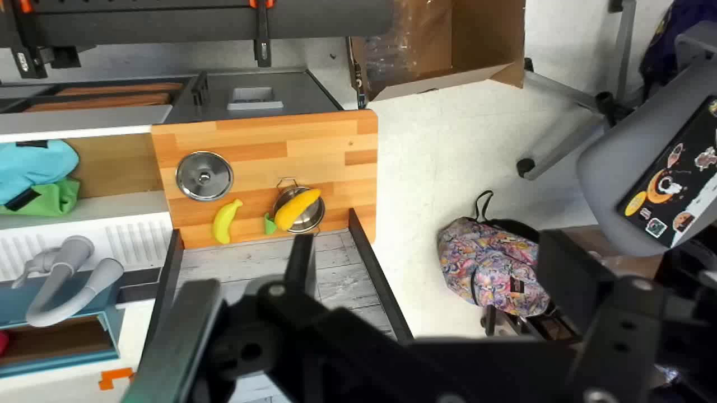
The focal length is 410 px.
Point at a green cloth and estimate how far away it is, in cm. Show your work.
Location: (56, 202)
Edge pixels: (36, 185), (44, 215)
Size in the image = sqrt((44 - 36)**2 + (215 - 185)**2) = 31 px
Physical size ~ 5.5 cm
Depth = focal length * physical size / size in the image = 410 * 5.5 / 31 = 72.7 cm
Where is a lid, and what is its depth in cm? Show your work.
Location: (205, 174)
Edge pixels: (204, 151), (204, 201)
Size in the image = 201 - 151 = 50 px
Physical size ~ 9.0 cm
Depth = focal length * physical size / size in the image = 410 * 9.0 / 50 = 73.8 cm
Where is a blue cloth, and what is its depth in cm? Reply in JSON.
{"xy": [33, 165], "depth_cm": 70.6}
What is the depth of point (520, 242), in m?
1.370
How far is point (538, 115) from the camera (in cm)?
143.0
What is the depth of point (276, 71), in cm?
115.4
